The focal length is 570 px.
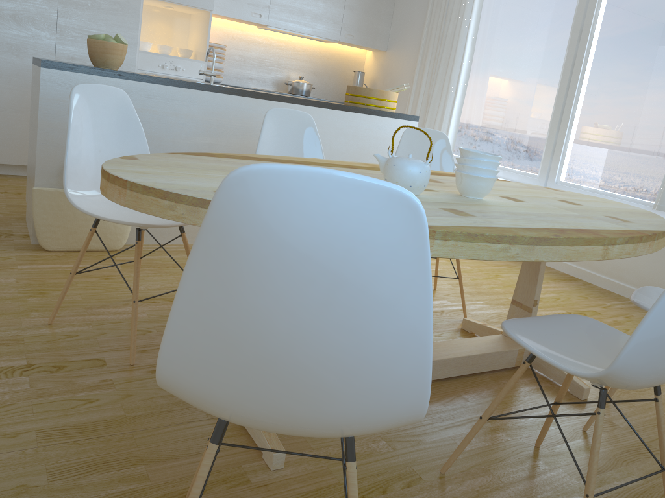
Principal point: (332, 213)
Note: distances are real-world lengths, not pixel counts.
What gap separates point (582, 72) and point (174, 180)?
370 centimetres

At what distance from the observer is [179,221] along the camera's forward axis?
130cm

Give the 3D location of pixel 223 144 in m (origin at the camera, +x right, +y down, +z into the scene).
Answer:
(-0.65, -0.40, 3.39)

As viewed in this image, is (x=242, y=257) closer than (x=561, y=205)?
Yes

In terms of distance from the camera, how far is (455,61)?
511 cm

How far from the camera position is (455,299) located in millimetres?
3201

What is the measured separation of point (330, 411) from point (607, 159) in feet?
12.4

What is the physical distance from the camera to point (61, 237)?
294 centimetres

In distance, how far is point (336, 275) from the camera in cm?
76

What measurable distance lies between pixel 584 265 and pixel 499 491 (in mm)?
2847

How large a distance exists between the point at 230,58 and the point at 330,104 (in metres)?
2.41

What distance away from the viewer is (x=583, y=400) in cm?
222

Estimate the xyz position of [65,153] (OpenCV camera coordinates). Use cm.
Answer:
(-94, -21, 203)

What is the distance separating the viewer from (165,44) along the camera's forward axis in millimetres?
5367

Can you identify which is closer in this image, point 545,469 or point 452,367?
point 545,469

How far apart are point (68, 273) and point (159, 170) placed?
4.69 ft

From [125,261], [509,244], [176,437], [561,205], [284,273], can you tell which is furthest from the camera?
[125,261]

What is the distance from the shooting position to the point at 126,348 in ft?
6.76

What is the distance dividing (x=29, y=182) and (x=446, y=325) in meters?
2.42

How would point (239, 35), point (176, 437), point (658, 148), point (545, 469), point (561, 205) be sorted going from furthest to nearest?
1. point (239, 35)
2. point (658, 148)
3. point (561, 205)
4. point (545, 469)
5. point (176, 437)

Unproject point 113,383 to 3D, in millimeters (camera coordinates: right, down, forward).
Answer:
(-695, 542, 1823)

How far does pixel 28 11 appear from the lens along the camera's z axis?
426 centimetres

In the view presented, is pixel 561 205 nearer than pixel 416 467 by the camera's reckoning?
No
